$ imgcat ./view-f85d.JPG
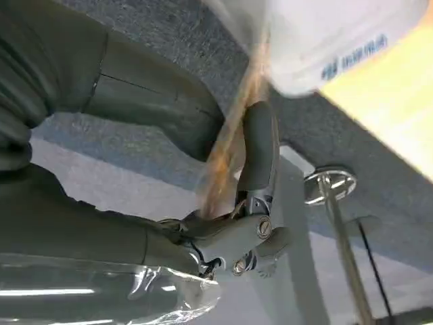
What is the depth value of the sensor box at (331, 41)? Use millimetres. 147 millimeters
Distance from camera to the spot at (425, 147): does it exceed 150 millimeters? yep
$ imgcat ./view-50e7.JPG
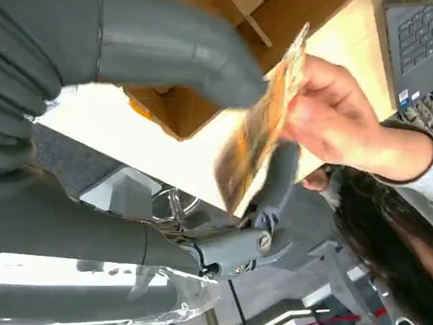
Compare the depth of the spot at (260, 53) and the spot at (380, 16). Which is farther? the spot at (380, 16)
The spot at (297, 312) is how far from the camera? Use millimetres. 4782 millimeters
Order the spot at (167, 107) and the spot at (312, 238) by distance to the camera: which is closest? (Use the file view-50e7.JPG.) the spot at (167, 107)
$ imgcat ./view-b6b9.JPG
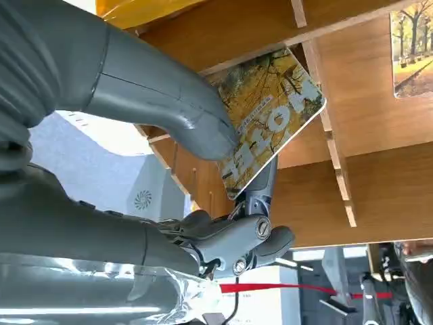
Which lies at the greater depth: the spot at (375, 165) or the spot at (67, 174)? the spot at (67, 174)
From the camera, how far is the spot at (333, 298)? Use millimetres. 3226 millimeters
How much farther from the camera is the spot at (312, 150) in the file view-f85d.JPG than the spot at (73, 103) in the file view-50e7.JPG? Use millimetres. 1032 millimeters
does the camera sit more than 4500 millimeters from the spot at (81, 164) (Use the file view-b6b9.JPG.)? nope
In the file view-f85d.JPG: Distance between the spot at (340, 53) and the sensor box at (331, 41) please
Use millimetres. 11 millimeters
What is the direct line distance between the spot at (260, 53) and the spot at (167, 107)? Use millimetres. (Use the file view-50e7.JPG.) 92 millimeters
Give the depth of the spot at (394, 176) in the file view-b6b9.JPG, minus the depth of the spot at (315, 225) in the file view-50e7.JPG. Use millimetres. -2805 millimeters
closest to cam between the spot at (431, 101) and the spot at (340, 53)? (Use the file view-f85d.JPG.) the spot at (340, 53)
